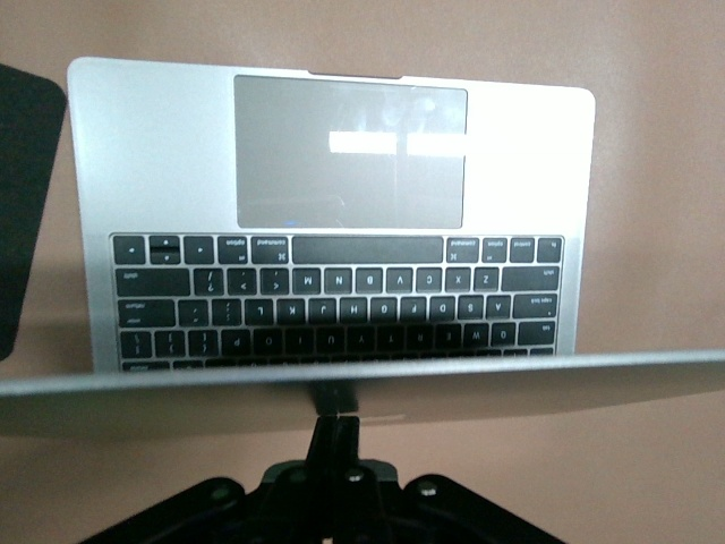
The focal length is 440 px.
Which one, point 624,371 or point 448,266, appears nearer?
point 624,371

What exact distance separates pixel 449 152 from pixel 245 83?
12.3 cm

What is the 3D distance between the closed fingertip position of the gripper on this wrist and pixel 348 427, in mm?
18

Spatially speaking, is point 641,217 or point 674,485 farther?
point 674,485

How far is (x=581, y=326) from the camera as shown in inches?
11.83

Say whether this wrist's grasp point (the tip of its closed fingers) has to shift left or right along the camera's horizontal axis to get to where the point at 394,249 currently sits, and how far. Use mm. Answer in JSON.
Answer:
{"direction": "right", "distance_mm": 28}

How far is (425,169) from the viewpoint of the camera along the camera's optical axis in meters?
0.262

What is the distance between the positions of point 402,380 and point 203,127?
0.183 meters

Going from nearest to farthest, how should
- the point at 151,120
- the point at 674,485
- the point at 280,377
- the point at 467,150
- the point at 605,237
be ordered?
the point at 280,377 < the point at 151,120 < the point at 467,150 < the point at 605,237 < the point at 674,485

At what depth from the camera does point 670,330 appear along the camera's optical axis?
0.312 meters

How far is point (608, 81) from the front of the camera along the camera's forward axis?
277 mm

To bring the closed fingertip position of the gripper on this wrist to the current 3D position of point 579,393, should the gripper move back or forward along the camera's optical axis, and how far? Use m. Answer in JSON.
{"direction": "forward", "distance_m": 0.026}

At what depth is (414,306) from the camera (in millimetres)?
274

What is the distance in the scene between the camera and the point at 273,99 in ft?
0.799

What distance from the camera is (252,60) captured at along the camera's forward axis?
0.245m

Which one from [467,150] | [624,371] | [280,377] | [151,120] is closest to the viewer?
[280,377]

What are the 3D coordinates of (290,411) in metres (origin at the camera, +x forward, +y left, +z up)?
(0.177, 0.030, -0.054)

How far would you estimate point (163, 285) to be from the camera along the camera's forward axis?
0.250 m

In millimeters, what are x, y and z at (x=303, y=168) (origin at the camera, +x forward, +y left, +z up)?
(251, 36, 62)

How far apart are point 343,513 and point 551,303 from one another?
0.234 metres

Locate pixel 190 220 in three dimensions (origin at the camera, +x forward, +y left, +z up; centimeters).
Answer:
(24.6, 9.9, 3.2)

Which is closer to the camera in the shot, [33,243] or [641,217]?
[33,243]

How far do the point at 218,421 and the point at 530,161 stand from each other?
0.753 feet

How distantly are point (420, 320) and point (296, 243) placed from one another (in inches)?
3.57

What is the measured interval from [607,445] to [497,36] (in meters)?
0.291

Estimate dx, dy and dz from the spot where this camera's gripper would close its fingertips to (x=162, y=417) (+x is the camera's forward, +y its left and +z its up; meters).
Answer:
(0.006, 0.069, 0.007)

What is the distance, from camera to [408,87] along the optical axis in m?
0.254
